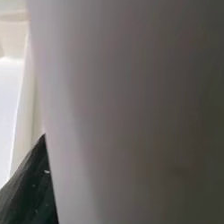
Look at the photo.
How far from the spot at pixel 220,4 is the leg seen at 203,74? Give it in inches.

0.4 inches

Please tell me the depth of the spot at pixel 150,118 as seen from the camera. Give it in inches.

1.9 inches

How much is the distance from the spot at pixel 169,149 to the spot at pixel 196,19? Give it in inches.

0.7 inches

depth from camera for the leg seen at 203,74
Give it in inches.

1.7 inches

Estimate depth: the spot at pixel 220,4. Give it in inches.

1.6 inches

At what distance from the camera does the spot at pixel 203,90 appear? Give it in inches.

1.8 inches

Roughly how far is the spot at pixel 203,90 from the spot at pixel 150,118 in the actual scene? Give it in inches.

0.3 inches

